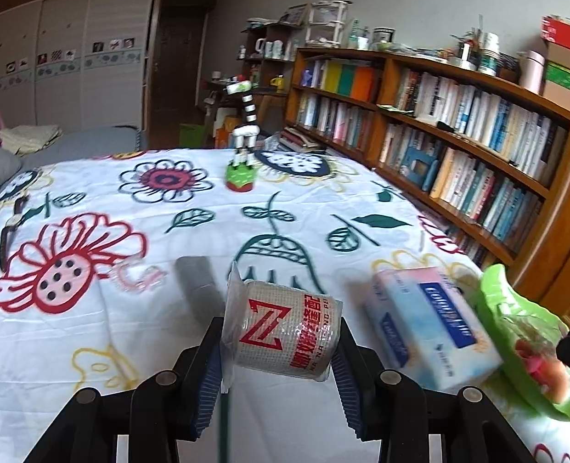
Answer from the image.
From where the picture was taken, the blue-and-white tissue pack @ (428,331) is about 18.7 cm away.
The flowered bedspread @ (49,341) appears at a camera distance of 16.1 cm.
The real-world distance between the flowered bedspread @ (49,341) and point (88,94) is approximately 359.1 cm.
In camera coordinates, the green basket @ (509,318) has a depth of 26.7 cm.
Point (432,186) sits 98.2 cm from the camera.
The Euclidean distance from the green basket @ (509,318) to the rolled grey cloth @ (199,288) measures 36.9 cm.
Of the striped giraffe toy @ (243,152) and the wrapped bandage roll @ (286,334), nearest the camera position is the wrapped bandage roll.
